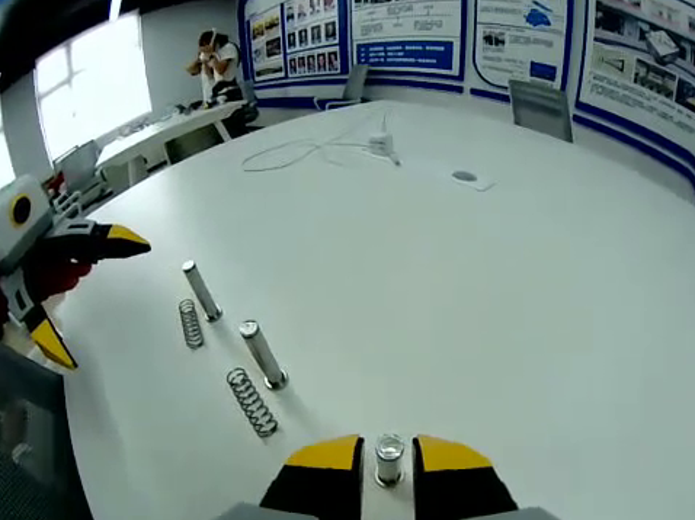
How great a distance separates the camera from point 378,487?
0.134m

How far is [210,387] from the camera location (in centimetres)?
19.7

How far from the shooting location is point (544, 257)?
277mm

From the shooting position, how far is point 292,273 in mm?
290

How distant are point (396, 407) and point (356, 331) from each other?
0.069 m

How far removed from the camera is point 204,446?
159mm

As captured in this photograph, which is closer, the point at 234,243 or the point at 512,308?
the point at 512,308

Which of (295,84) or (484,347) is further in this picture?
(295,84)

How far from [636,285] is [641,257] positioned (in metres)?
0.082

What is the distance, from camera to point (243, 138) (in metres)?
0.804

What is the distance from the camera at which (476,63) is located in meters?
1.735

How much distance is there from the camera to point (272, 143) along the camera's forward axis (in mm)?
711

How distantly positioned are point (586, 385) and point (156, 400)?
0.327 metres

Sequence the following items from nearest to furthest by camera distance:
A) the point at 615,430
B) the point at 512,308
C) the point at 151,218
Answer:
the point at 615,430 < the point at 512,308 < the point at 151,218

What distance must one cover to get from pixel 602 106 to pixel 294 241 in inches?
80.12

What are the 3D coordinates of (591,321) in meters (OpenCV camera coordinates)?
(0.211, 0.049, 0.202)

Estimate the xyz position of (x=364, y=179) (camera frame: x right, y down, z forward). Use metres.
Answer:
(0.023, -0.123, 0.457)

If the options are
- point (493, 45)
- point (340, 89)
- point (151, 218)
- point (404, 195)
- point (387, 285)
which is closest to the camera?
point (387, 285)

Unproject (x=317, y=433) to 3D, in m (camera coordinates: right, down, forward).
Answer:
(-0.021, 0.104, 0.165)

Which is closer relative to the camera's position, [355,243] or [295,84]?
[355,243]

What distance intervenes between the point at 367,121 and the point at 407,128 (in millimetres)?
147

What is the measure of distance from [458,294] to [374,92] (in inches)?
111.49

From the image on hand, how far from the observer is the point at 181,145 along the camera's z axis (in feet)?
8.205
